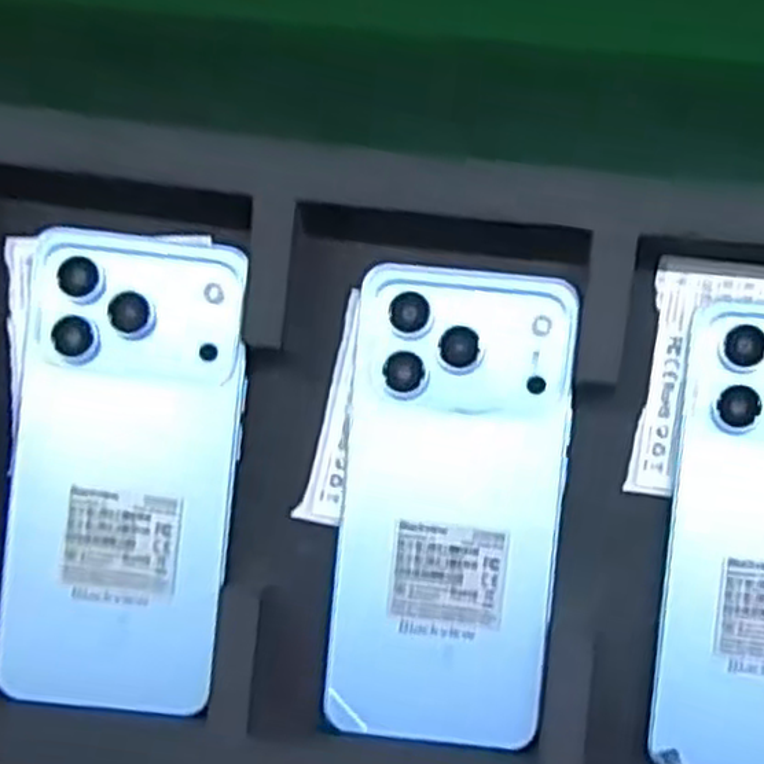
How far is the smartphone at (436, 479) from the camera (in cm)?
32.6
